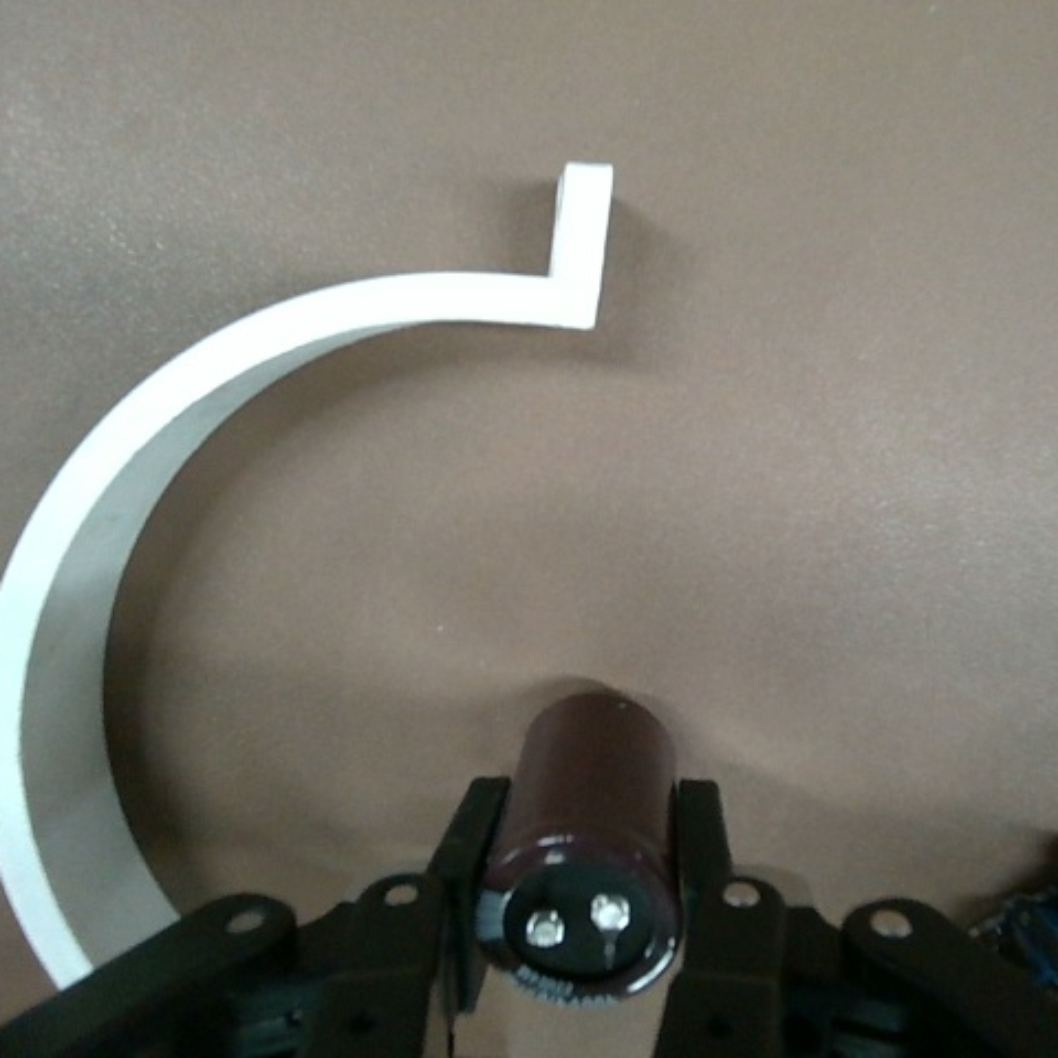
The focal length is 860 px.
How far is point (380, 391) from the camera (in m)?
0.152
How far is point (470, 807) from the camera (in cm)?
14.9
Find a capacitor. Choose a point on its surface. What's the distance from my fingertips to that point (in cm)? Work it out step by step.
Where the fingertips would meet: pixel (592, 861), depth ≈ 16.4 cm
Capacitor: pixel (578, 898), depth ≈ 11.6 cm
Ahead = object depth − fingertip depth = 11.6 − 16.4 = -4.8 cm
Right of the fingertips ≈ 0.1 cm
Down from the fingertips ≈ -1.3 cm
Distance = √(ahead² + right² + down²) = √((-4.8)² + 0.1² + (-1.3)²) = 5.0 cm
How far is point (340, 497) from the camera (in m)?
0.154
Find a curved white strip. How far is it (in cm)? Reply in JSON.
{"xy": [82, 891], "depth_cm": 14.0}
